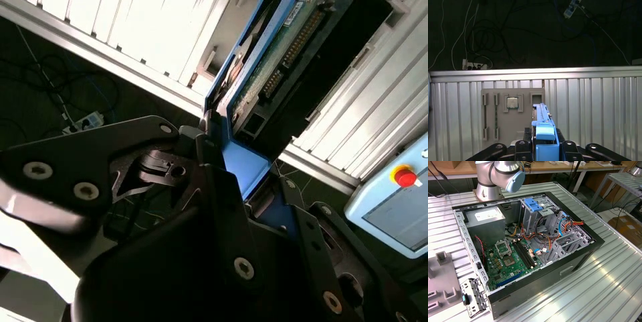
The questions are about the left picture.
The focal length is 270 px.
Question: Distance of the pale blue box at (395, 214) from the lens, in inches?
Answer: 19.4 in

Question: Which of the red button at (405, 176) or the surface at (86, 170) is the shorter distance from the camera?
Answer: The surface at (86, 170)

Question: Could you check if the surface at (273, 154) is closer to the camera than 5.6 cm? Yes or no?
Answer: No

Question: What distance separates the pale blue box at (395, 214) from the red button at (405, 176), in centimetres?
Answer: 10.4 cm

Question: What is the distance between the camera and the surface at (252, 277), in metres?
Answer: 0.066 m

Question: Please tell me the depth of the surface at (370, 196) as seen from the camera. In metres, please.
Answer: 0.474 m

